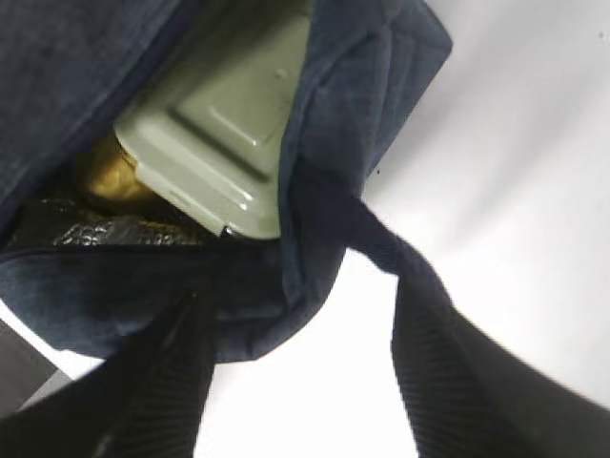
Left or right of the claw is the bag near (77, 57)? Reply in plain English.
To grasp the bag near (77, 57), the jaws have to slide left.
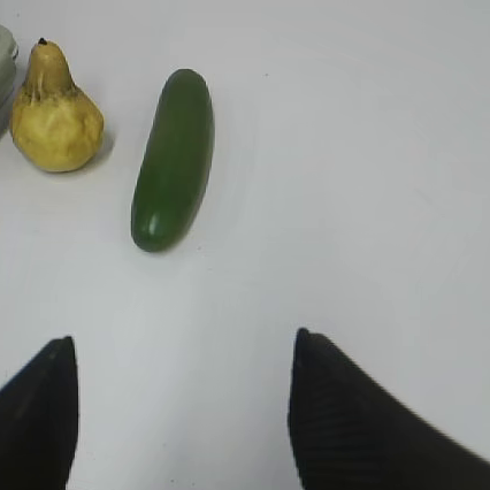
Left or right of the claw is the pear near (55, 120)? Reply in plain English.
To grasp the pear near (55, 120), the jaws have to slide left.
